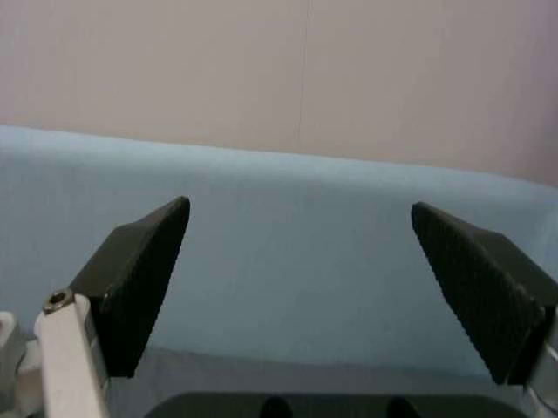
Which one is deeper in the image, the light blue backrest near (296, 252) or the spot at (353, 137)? The more distant is the spot at (353, 137).
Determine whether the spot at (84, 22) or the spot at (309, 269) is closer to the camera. Looks like the spot at (309, 269).
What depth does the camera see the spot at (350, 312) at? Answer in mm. Maybe 340 mm.
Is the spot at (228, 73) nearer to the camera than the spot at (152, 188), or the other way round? It's the spot at (152, 188).
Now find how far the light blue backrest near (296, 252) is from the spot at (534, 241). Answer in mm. Just about 269 mm.
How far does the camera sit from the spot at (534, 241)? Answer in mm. Maybe 316 mm.
